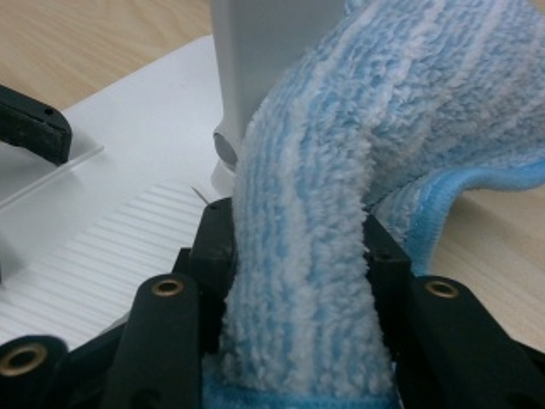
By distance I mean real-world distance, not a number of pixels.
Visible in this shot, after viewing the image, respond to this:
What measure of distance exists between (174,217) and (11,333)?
2.38 inches

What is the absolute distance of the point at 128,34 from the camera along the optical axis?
0.228 m

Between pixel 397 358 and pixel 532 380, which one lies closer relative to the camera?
pixel 532 380

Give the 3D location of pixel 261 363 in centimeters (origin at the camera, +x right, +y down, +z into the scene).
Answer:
(-0.2, 2.8, 6.5)

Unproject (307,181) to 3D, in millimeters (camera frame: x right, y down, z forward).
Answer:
(7, -5, 77)

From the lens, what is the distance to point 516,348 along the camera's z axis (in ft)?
0.187

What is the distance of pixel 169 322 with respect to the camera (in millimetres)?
60

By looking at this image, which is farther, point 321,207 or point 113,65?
point 113,65

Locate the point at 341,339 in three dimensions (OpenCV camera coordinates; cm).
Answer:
(1.2, 2.4, 6.6)

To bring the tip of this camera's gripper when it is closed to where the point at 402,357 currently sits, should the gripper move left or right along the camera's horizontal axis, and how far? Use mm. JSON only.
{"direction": "right", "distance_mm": 22}

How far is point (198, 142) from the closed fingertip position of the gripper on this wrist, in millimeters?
65

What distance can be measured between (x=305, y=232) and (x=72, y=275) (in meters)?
0.093

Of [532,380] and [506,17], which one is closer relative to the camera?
[532,380]

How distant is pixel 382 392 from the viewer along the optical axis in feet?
0.214

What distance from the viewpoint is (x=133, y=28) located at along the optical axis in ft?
0.759

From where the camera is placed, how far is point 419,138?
3.41 inches

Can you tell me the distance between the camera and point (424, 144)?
8.9 cm

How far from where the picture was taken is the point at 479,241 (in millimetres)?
145

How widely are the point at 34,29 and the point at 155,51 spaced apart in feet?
0.309

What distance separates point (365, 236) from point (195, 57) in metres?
0.149

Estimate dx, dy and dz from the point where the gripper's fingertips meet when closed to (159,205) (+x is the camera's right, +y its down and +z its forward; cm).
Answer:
(-4.5, -0.6, 2.5)

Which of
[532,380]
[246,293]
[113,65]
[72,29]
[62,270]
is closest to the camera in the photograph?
[532,380]

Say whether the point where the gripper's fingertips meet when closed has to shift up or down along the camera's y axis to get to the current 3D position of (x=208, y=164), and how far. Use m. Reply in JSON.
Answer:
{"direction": "up", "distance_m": 0.023}

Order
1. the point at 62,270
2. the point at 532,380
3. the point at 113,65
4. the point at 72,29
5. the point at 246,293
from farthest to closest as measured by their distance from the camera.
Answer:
the point at 72,29 > the point at 113,65 > the point at 62,270 > the point at 246,293 > the point at 532,380

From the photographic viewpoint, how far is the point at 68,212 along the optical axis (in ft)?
0.455

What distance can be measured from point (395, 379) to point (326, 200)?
3.6 cm

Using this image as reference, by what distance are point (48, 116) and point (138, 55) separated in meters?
0.098
